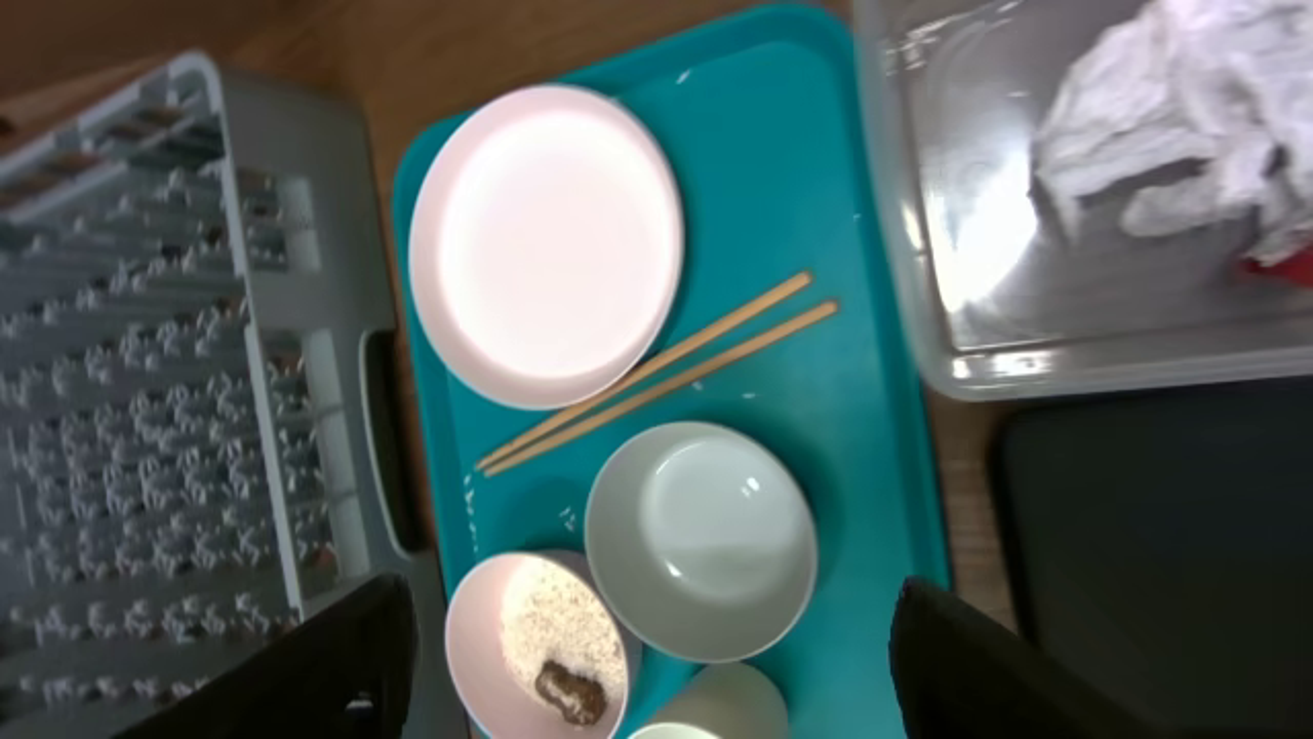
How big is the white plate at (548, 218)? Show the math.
Physical size ≈ 18.2 cm
Edges: (546, 87), (546, 407)
Size in the image = 407 - 87 = 320 px
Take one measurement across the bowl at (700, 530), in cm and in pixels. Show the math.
Physical size ≈ 11.9 cm
Edges: (585, 542), (815, 542)
Size in the image = 815 - 585 = 230 px
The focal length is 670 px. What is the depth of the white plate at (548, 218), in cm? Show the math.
Depth = focal length * physical size / size in the image = 670 * 18.2 / 320 = 38.1 cm
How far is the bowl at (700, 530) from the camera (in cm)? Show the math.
Depth = focal length * physical size / size in the image = 670 * 11.9 / 230 = 34.7 cm
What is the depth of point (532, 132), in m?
0.39
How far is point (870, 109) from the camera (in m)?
0.31
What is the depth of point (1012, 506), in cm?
31.3
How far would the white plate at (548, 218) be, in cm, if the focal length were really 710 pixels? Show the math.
Depth = focal length * physical size / size in the image = 710 * 18.2 / 320 = 40.4 cm
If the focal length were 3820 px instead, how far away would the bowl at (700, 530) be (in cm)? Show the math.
Depth = focal length * physical size / size in the image = 3820 * 11.9 / 230 = 197.6 cm
